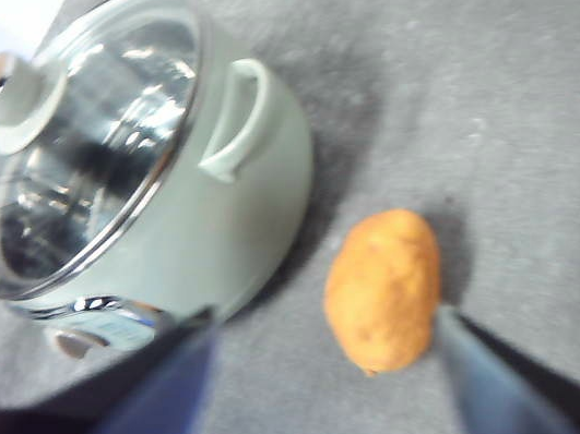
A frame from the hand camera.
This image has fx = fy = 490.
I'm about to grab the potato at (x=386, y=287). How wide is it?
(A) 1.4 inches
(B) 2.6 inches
B
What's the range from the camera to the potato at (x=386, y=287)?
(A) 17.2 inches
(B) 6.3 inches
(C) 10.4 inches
C
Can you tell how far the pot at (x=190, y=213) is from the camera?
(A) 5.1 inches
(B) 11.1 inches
B
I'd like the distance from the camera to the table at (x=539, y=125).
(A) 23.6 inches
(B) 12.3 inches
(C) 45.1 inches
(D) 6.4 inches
B
